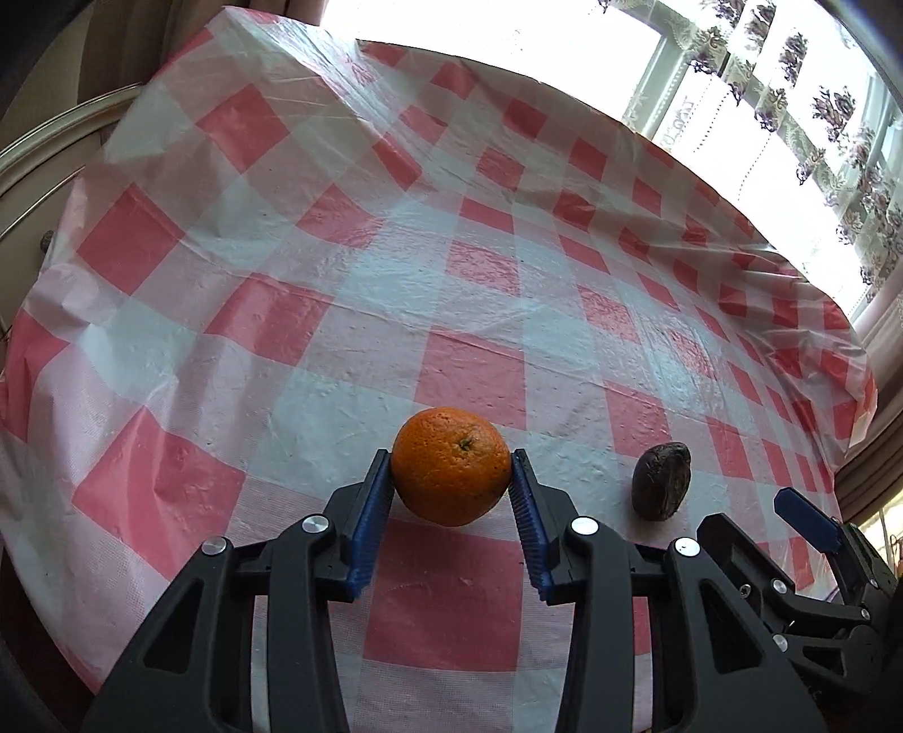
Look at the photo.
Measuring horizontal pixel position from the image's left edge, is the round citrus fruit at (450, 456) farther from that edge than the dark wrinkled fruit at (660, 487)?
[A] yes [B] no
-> B
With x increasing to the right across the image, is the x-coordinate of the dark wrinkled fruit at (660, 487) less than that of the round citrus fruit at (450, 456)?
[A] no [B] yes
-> A
